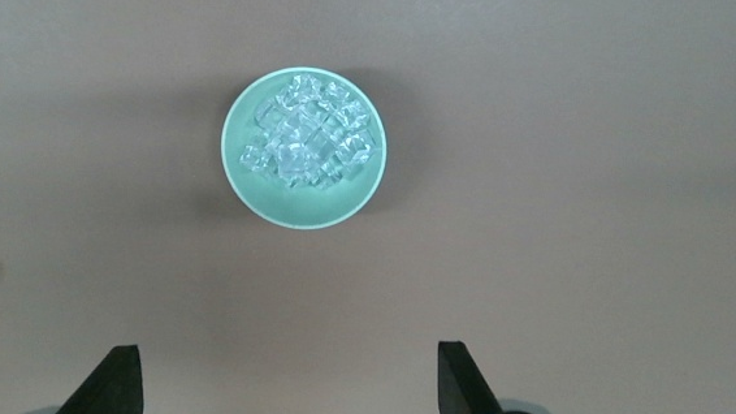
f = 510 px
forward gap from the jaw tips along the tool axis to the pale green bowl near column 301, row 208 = 27.3 centimeters
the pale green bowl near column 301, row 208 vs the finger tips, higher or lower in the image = higher
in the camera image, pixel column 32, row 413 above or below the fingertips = below
